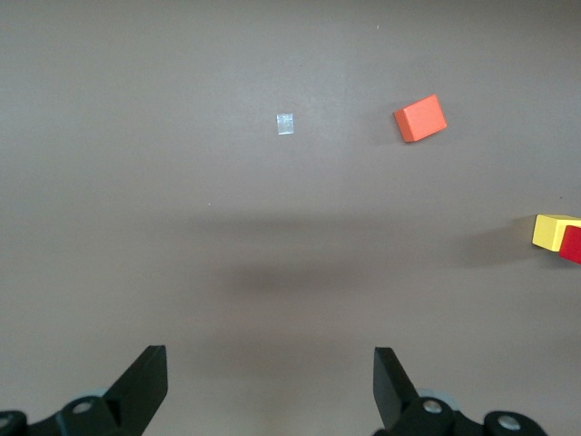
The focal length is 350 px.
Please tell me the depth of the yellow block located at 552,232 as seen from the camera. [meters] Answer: Maybe 0.533 meters.
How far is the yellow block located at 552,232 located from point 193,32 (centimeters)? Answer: I'd say 61.7 centimeters.
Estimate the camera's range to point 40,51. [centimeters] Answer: Roughly 51.7 centimeters from the viewpoint.
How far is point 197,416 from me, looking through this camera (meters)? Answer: Roughly 0.635 meters.
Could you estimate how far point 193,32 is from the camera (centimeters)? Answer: Its depth is about 51.2 centimeters.
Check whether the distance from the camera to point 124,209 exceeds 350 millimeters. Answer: yes
